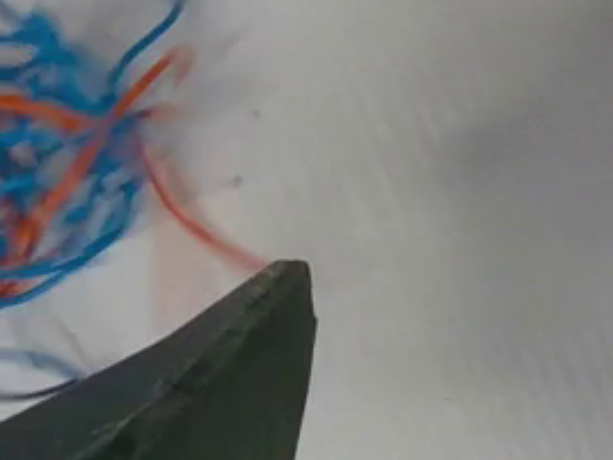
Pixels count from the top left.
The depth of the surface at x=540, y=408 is 8.0 inches.
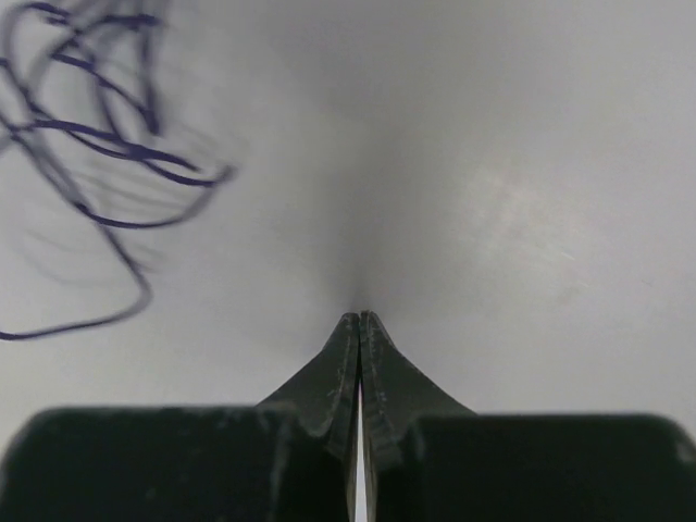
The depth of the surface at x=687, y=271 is 5.5 inches.
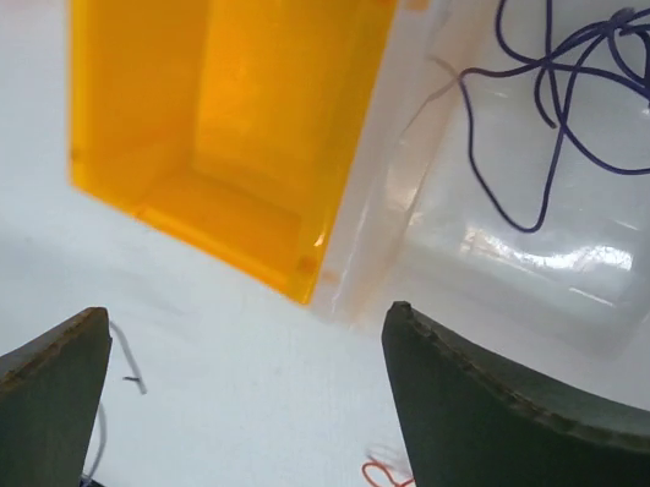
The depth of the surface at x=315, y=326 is 11.5 inches.
